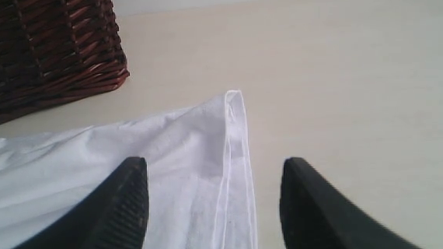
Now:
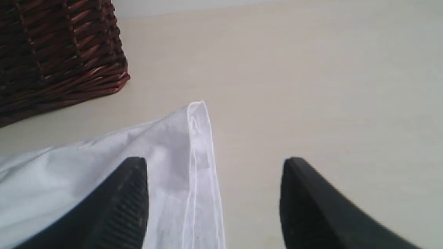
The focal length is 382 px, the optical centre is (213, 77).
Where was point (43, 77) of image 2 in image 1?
[42, 74]
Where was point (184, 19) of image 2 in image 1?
[183, 16]
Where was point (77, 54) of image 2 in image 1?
[76, 51]
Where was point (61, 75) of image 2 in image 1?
[59, 72]
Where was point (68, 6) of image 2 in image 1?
[67, 2]
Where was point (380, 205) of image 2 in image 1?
[379, 201]
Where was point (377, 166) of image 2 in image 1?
[376, 162]
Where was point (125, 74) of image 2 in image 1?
[124, 70]
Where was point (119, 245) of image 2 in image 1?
on the gripper
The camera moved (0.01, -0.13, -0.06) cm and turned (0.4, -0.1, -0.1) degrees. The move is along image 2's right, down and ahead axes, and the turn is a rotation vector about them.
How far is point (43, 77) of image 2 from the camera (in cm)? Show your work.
Same point in image 1: (42, 74)
Lens distortion: small
Corrected for the turn = (42, 74) rotated by (-0.4, 0.1, 0.1) degrees = (43, 76)
Parallax in y = 76 - 77 = -1 px, too small to triangulate
Estimated depth ≈ 44.5 cm
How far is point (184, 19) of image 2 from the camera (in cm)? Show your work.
Same point in image 1: (183, 16)
Lens distortion: small
Corrected for the turn = (183, 16) rotated by (-0.4, 0.1, 0.1) degrees = (184, 19)
Parallax in x = 184 - 184 = 0 px, too small to triangulate
Estimated depth ≈ 65.1 cm
